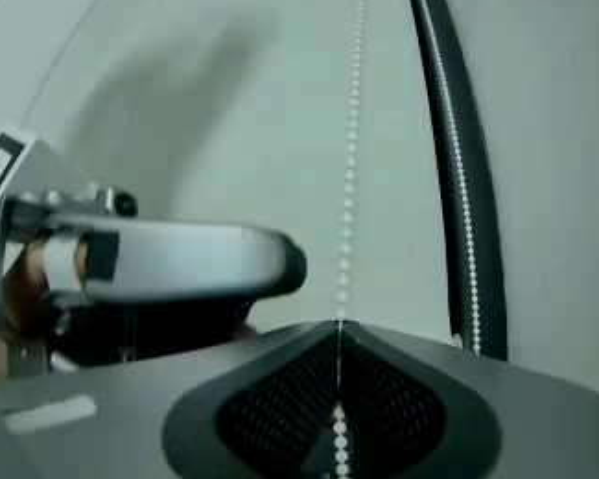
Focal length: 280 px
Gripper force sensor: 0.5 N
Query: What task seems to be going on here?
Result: The grippers seem to be handling a hanging beaded chain, perhaps to pull it.
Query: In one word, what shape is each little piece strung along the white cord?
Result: Round
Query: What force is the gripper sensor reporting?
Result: 0.5 N
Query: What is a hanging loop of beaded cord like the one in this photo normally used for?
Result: Raising and lowering a window blind
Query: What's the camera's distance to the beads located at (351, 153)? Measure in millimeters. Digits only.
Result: 271
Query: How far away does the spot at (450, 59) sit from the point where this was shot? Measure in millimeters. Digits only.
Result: 230
